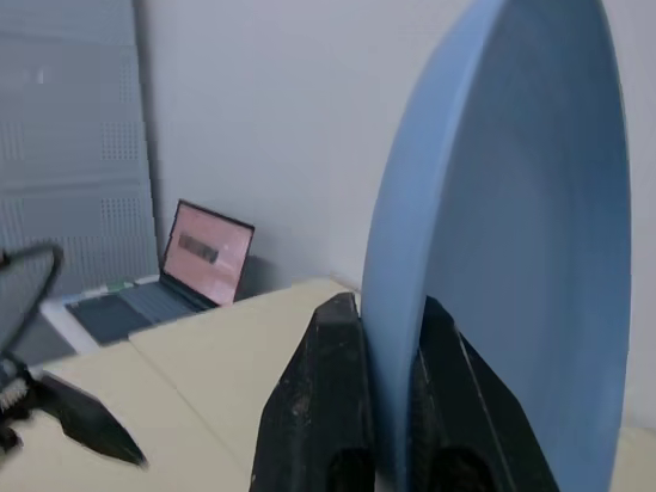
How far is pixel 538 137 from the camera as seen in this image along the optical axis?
15.4 cm

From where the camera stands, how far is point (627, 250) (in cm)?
18.8

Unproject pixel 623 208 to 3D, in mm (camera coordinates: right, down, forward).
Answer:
(114, -14, 184)

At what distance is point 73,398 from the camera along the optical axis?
0.230 m

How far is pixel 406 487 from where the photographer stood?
6.6 centimetres

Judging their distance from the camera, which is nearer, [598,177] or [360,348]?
[360,348]

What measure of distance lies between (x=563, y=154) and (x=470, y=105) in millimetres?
117

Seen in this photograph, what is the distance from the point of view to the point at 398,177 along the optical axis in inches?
2.93

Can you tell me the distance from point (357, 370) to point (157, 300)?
99.5cm

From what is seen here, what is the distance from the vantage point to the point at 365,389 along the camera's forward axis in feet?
0.205

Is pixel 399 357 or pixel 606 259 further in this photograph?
pixel 606 259

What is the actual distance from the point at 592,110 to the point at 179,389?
20.50 inches

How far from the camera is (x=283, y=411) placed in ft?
0.202

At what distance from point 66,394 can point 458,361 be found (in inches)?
8.92

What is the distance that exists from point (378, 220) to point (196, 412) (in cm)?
50.5

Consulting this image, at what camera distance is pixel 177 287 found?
3.265 feet

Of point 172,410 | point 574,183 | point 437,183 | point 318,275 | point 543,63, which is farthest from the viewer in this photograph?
point 318,275

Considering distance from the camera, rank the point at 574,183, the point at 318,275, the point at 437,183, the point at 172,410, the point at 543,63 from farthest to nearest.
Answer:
the point at 318,275, the point at 172,410, the point at 574,183, the point at 543,63, the point at 437,183

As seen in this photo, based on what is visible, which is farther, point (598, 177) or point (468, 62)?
point (598, 177)

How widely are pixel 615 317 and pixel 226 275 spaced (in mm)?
777

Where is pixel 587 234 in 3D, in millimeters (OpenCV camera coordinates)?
(102, -4, 187)

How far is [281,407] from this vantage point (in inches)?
2.44

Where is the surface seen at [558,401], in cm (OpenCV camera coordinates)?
(8.9, 6.0, 18.2)
